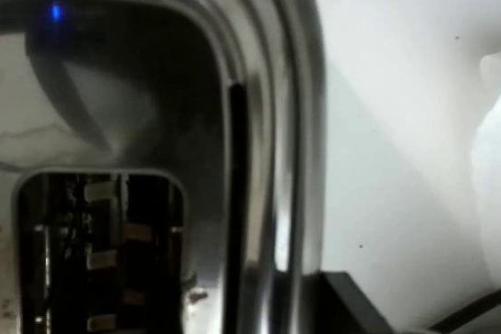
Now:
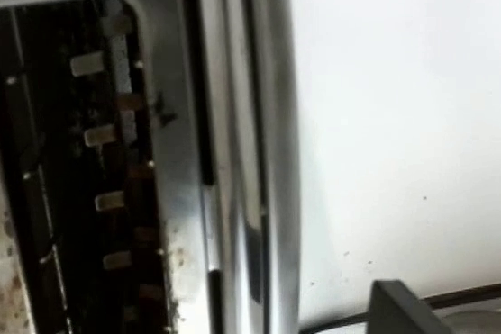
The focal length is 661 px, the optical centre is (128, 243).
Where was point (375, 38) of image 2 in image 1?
hidden
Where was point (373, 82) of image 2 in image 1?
hidden
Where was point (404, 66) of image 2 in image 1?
hidden
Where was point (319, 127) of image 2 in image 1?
hidden
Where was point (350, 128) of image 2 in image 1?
hidden
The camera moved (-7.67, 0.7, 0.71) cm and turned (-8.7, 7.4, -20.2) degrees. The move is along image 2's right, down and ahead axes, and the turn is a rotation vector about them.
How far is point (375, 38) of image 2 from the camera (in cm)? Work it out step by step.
In image 1: hidden, so can't triangulate
Depth: about 31.0 cm
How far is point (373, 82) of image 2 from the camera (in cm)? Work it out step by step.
In image 1: hidden, so can't triangulate
Depth: about 31.9 cm
